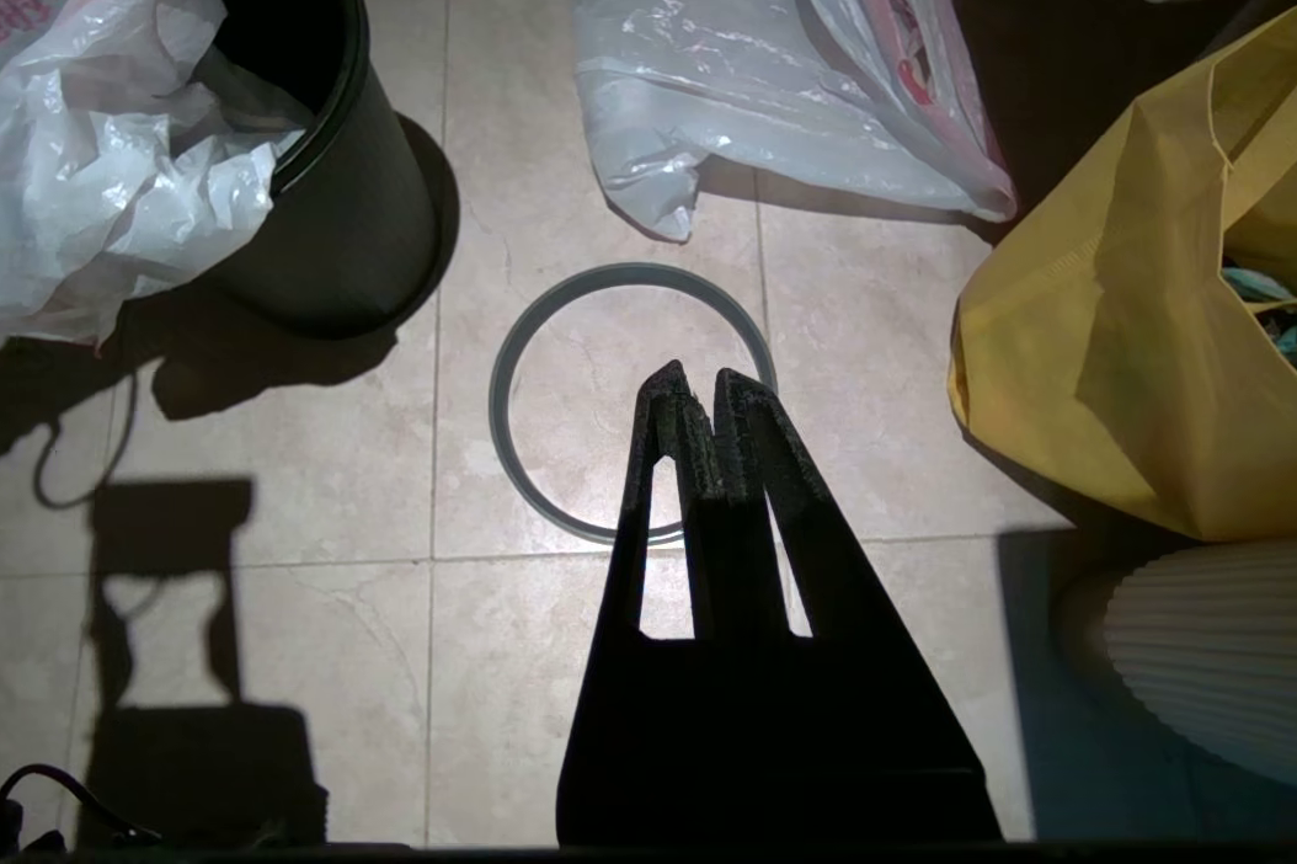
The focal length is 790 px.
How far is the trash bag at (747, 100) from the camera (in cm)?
68.0
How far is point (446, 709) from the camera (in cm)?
63.9
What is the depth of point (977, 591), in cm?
64.3
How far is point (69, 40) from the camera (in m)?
0.403
